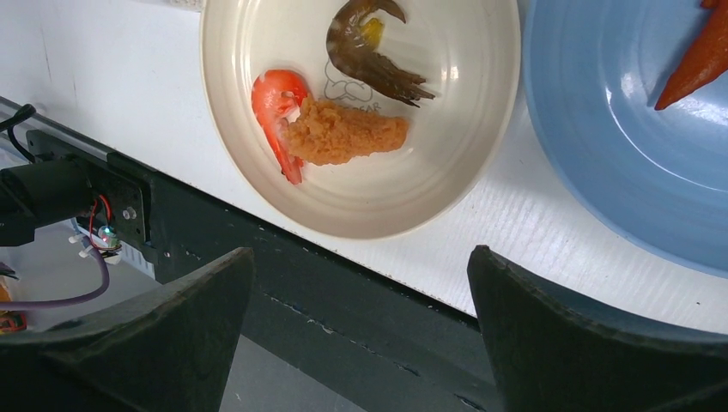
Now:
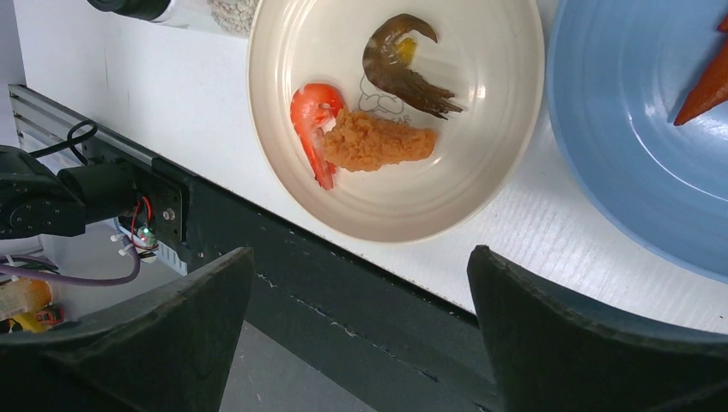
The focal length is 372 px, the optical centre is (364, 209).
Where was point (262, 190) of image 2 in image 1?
[226, 185]
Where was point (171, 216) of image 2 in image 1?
[132, 215]
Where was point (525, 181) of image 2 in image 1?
[502, 170]
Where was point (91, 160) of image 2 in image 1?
[39, 156]
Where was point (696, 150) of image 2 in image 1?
[676, 135]
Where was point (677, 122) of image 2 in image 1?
[658, 106]
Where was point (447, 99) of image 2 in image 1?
[418, 85]
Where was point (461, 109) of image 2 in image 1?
[433, 95]
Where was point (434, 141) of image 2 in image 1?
[406, 130]
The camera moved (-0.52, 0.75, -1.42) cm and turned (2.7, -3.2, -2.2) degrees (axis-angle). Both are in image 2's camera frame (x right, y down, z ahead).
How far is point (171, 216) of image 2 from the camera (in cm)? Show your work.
Same point in image 1: (132, 215)
Lens distortion: small
With the camera's turn undone = (132, 215) rotated by (-2.7, 3.2, 2.2) degrees = (159, 224)
Shift in x = 159 − 171 = -12 px
Pixels from centre = 159 − 364 = -205 px
Depth = (focal length × move right − pixels from centre × move ahead) / shift = (372 × (-0.52) − (-205) × (-1.42)) / (-12) = (-193.44 − 291.1) / (-12) = -484.54 / (-12) = 40.4 cm
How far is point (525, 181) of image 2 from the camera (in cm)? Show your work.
Same point in image 1: (502, 170)
Lens distortion: small
With the camera's turn undone = (502, 170) rotated by (-2.7, 3.2, 2.2) degrees = (527, 193)
Shift in y = 193 − 181 = 12 px
Pixels from centre = 193 − 209 = -16 px
Depth = (focal length × move down − pixels from centre × move ahead) / shift = (372 × 0.75 − (-16) × (-1.42)) / 12 = (279 − 22.72) / 12 = 256.28 / 12 = 21.4 cm
